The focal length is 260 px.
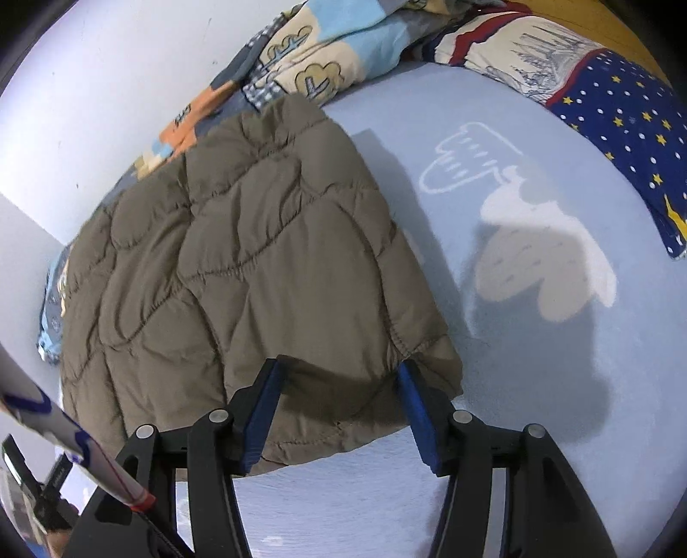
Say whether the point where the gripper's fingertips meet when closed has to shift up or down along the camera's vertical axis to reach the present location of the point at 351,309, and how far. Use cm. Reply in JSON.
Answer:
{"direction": "up", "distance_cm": 3.1}

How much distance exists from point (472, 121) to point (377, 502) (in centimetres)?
37.0

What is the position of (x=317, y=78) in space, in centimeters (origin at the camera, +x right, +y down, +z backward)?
(-3.4, -35.1, -31.6)

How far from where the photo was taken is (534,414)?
10.9 centimetres

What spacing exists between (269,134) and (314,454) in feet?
0.769

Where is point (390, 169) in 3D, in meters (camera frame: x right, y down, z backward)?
(0.051, -0.126, -0.236)

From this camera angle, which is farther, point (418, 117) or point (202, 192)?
point (418, 117)

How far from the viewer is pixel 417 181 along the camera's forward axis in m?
0.215

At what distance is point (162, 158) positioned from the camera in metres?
0.395

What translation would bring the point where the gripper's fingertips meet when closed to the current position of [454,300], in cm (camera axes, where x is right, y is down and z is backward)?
(7.3, -3.5, -3.0)

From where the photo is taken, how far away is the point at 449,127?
23.5cm

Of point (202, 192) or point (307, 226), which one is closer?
point (307, 226)

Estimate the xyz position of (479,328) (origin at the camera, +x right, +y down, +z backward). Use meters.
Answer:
(0.086, 0.019, -0.145)

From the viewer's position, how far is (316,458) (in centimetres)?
11.9

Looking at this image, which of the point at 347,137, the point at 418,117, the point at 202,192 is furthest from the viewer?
the point at 418,117

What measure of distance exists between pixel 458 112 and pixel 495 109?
0.054 m

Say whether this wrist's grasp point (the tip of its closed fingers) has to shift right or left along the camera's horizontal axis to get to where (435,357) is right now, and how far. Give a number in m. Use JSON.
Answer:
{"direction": "right", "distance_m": 0.042}

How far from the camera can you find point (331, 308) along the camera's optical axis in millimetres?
117

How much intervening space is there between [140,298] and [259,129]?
166 mm

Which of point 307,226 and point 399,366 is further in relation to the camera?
point 307,226

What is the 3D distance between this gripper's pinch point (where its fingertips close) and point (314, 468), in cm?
8.1

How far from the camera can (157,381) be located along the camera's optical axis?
12.5cm

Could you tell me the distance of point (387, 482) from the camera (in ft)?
0.423

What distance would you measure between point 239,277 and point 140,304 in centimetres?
8.0

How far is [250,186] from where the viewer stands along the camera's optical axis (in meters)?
0.155

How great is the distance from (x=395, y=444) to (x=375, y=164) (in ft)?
0.824

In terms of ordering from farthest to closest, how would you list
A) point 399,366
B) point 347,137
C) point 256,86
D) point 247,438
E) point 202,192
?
point 256,86 > point 202,192 > point 347,137 > point 399,366 > point 247,438
